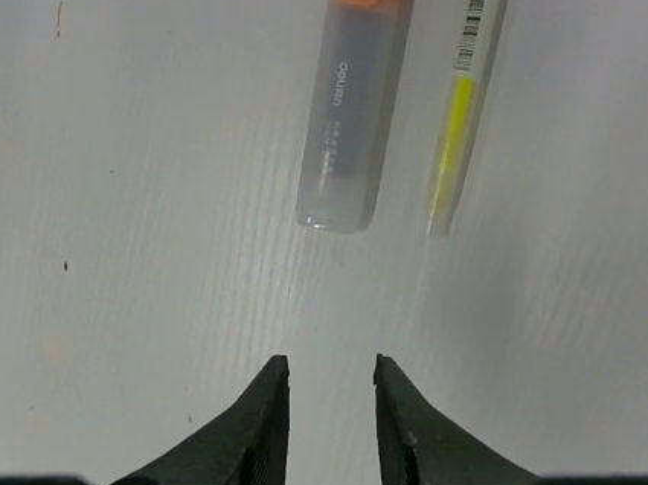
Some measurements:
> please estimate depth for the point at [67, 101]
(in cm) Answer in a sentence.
The camera is separated from the point at [67, 101] by 24.5 centimetres.
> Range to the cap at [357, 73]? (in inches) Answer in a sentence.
In camera coordinates, the cap at [357, 73] has a depth of 8.0 inches.
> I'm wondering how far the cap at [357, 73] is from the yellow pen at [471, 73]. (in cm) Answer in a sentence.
The cap at [357, 73] lies at a distance from the yellow pen at [471, 73] of about 3.8 centimetres.
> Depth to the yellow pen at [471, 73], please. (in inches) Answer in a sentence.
The yellow pen at [471, 73] appears at a camera distance of 7.9 inches.
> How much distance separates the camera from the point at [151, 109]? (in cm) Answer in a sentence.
The estimated depth of the point at [151, 109] from the camera is 23.6 centimetres.
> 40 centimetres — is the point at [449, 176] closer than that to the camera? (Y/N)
Y
